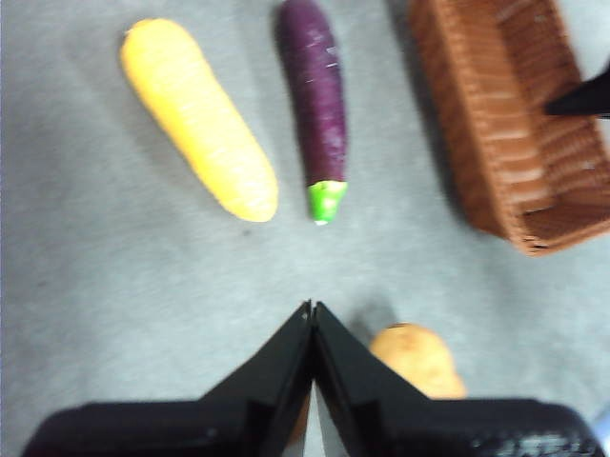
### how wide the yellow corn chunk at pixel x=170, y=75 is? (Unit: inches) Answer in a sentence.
The real width of the yellow corn chunk at pixel x=170, y=75 is roughly 1.7 inches.

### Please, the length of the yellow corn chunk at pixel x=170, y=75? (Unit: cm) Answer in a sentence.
Lengthwise, the yellow corn chunk at pixel x=170, y=75 comes in at around 13.6 centimetres.

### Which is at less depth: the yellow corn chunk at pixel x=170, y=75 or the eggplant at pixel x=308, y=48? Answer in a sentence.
In this photo, of the yellow corn chunk at pixel x=170, y=75 and the eggplant at pixel x=308, y=48, the one closer to the camera is the yellow corn chunk.

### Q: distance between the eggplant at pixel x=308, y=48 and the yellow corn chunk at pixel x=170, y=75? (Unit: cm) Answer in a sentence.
The estimated distance from the yellow corn chunk at pixel x=170, y=75 to the eggplant at pixel x=308, y=48 is 10.6 centimetres.

